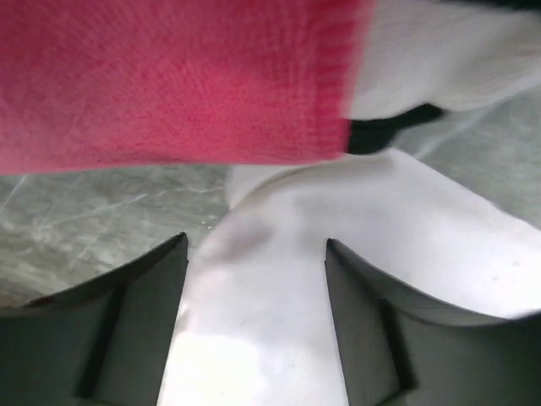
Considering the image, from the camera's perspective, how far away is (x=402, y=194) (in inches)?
9.26

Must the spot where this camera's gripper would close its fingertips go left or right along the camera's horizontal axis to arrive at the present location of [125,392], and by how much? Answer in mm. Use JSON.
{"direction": "left", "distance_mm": 32}

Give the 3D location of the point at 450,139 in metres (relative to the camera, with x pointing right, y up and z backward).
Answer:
(0.127, 0.046, -0.230)

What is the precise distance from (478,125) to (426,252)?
0.095 meters

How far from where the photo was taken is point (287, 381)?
250mm

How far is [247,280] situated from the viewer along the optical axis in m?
0.249

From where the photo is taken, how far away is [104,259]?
25.8cm

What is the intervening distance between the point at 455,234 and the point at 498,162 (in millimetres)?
58

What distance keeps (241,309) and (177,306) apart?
0.125 m

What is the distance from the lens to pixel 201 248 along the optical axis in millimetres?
250

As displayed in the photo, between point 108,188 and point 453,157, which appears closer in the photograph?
point 453,157

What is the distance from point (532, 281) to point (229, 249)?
21.7cm

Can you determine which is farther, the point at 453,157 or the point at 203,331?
the point at 203,331

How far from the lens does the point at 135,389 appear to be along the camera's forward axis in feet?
0.307

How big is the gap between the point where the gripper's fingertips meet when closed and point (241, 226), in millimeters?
99

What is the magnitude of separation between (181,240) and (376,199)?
15.1 cm

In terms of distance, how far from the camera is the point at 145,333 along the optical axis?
0.100 m

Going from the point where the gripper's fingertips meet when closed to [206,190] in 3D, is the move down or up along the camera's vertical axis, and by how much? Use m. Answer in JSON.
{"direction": "up", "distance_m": 0.028}

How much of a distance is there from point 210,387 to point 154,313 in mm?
183

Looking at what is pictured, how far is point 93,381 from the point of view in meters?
0.072

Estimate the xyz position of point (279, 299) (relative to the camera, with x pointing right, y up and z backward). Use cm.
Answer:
(0.8, -7.0, -24.7)

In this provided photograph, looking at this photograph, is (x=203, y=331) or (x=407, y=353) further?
(x=203, y=331)

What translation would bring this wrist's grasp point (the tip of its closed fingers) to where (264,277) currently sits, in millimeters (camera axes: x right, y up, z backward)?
(2, -37, -98)

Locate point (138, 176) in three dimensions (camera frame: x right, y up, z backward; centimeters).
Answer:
(-10.0, 2.2, -25.1)

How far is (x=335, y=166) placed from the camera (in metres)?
0.238
